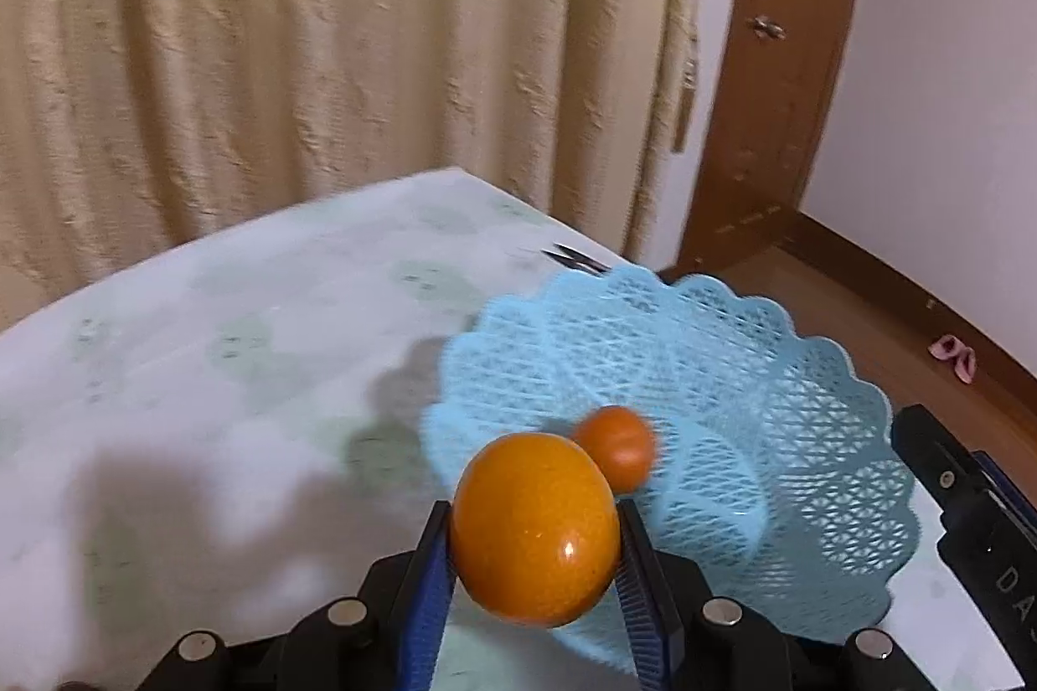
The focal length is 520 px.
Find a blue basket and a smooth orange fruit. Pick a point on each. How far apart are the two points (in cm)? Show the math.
Blue basket: at (779, 482), depth ≈ 24.0 cm
Smooth orange fruit: at (532, 512), depth ≈ 9.7 cm
Offset across the image ≈ 12.9 cm
Depth offset = 24.0 - 9.7 = 14.3 cm
Distance = √(offset across the image² + depth offset²) = √(12.9² + 14.3²) = 19.3 cm
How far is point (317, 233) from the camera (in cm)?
38.8
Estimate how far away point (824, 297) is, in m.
1.909
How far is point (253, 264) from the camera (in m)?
0.353
